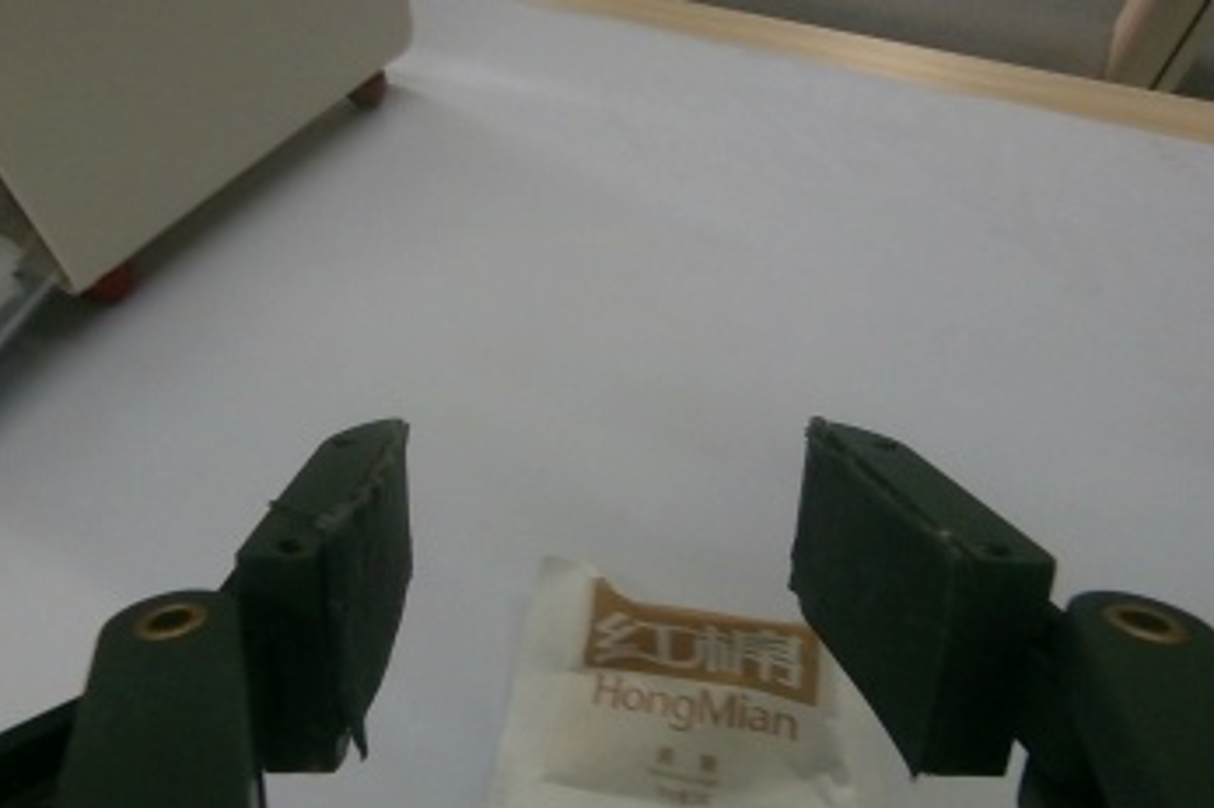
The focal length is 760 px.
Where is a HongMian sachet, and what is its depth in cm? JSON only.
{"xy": [687, 711], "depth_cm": 14.3}
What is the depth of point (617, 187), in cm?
25.5
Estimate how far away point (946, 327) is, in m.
0.21
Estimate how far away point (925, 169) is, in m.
0.26
